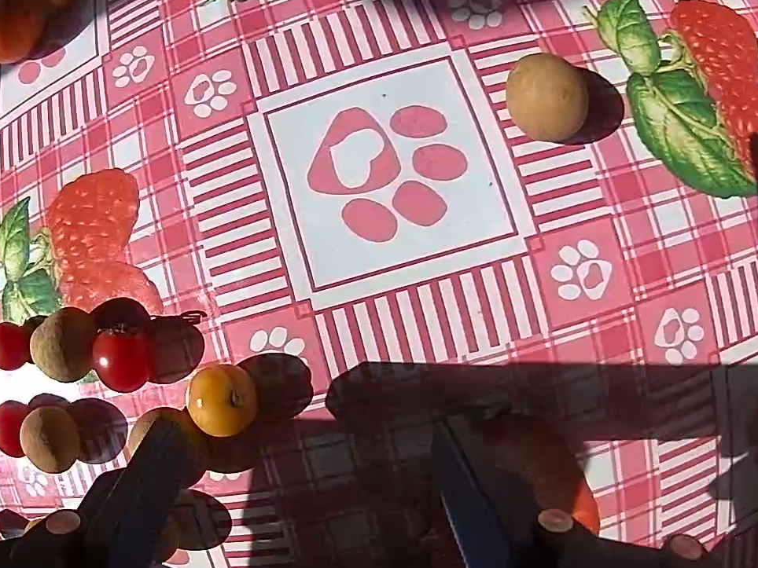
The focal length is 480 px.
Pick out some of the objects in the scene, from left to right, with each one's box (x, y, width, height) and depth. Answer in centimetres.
brown round fruit: [20, 406, 61, 68], 15.1 cm
brown round fruit: [30, 307, 67, 76], 14.6 cm
red cherry tomato: [93, 330, 56, 62], 14.5 cm
brown round fruit: [124, 407, 85, 79], 14.5 cm
orange tomato: [186, 364, 72, 74], 13.5 cm
brown round fruit: [506, 53, 82, 89], 11.0 cm

